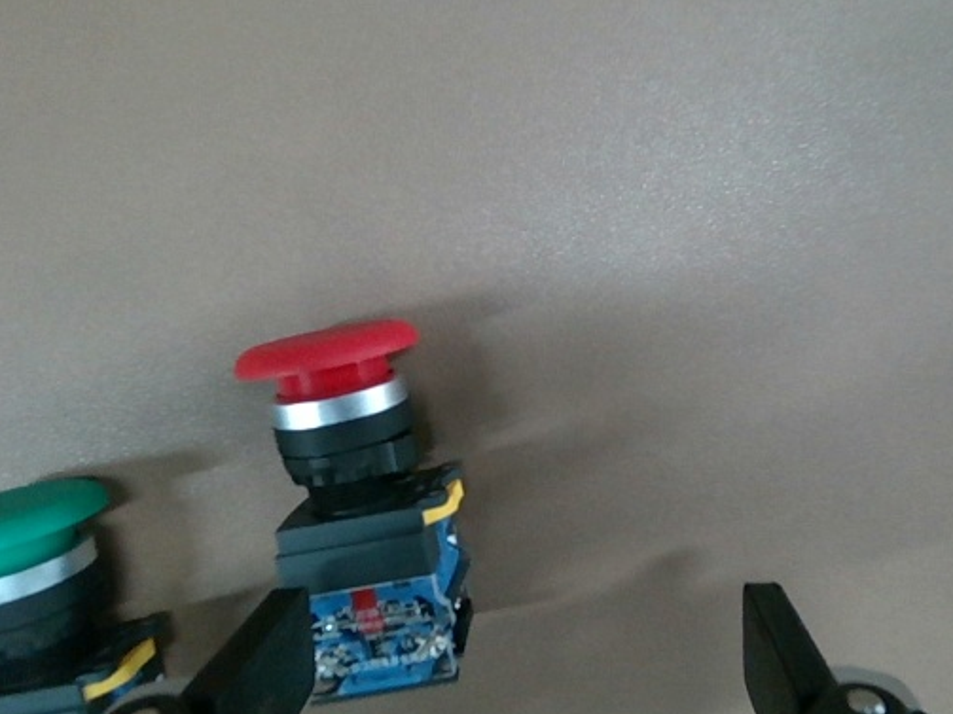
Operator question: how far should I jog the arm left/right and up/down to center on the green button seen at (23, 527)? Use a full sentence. To aim the arm at the green button seen at (23, 527), jog it 10.8 centimetres to the left and 1.9 centimetres up.
